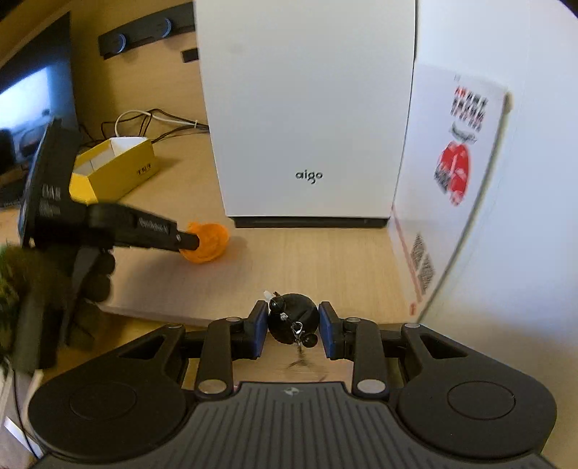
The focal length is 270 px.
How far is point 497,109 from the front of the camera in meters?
0.092

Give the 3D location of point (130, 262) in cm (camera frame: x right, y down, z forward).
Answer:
(-22.0, 2.5, 31.8)

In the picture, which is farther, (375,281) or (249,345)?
(375,281)

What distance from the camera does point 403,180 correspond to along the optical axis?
268 millimetres

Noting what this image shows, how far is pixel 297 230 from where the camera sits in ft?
1.153

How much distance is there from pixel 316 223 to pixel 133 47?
2.400ft

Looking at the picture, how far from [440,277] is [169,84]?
30.75 inches

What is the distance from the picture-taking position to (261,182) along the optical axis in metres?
0.308

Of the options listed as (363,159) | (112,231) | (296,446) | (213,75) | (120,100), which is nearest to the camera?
(296,446)

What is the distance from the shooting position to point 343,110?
0.244 m

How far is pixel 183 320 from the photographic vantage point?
0.261 m

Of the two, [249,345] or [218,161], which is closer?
[249,345]

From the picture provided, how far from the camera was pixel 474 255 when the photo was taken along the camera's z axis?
5.07 inches

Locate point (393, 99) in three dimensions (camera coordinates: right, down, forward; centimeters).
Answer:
(10.3, -14.5, 22.7)

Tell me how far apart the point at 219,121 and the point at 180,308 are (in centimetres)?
20.7

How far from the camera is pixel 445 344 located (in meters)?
0.070

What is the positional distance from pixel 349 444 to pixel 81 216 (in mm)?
214

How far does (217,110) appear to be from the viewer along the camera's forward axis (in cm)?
25.0

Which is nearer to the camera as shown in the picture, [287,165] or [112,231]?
[112,231]

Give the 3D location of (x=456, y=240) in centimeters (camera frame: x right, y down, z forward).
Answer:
(10.8, -0.2, 15.1)

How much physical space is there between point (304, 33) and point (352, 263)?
25.4cm

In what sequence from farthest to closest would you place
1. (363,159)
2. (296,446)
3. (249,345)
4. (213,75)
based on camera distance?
(363,159)
(213,75)
(249,345)
(296,446)
